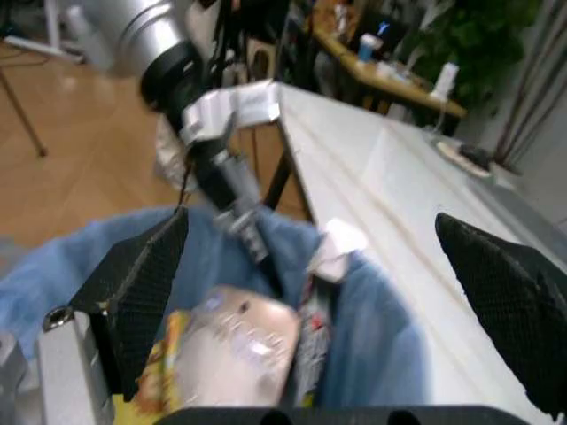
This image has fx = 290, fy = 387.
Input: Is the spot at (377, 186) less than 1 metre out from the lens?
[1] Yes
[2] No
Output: 1
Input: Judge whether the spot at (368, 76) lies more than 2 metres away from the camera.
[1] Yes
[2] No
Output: 2
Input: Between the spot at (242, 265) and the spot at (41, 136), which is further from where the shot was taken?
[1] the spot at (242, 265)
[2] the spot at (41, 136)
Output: 2
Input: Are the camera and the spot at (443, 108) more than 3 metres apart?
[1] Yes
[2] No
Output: 2
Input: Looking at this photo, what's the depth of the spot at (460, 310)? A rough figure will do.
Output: 0.4 metres
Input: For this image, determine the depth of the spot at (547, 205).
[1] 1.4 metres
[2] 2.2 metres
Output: 2
